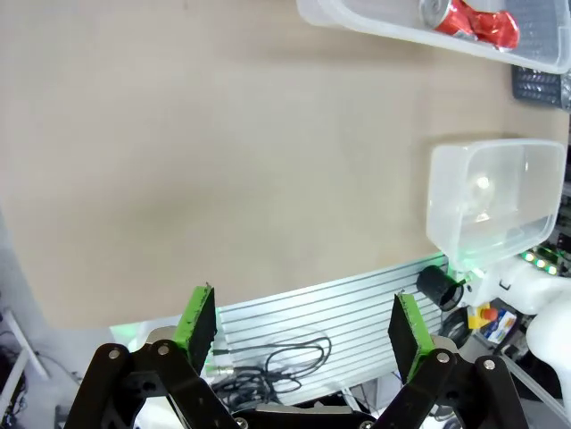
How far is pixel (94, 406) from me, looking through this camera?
The camera sees pixel (94, 406) at a depth of 6.9 centimeters.
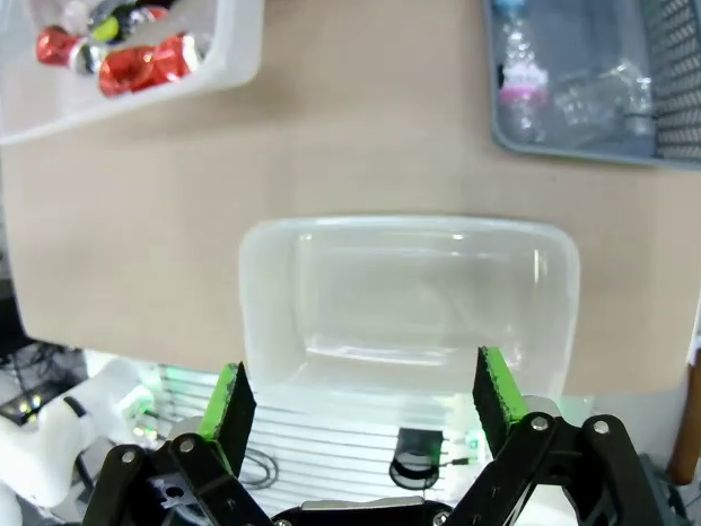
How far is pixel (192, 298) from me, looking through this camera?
The camera sees pixel (192, 298) at a depth of 54.3 centimeters.
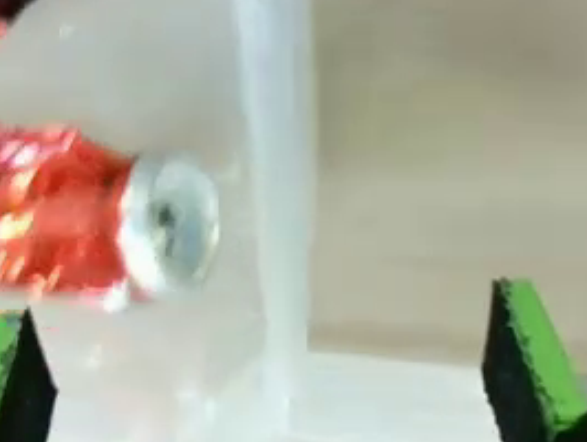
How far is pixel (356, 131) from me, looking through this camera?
The camera sees pixel (356, 131) at a depth of 39.4 centimeters.
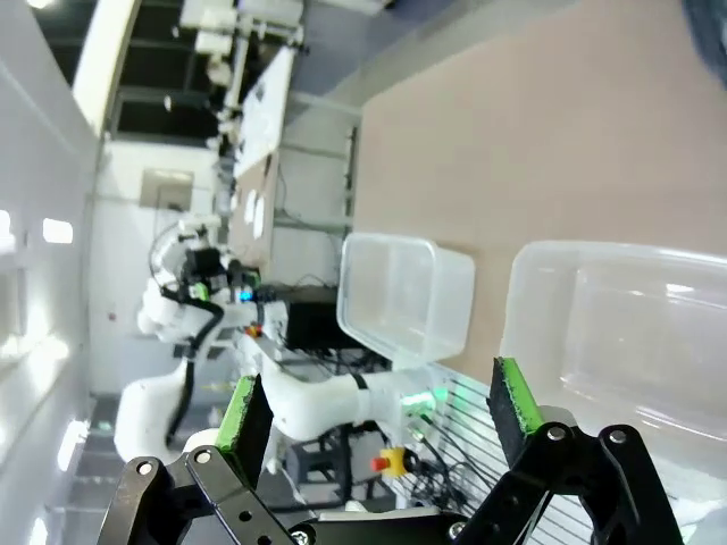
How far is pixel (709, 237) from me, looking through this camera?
The camera sees pixel (709, 237) at a depth of 32.2 centimeters.
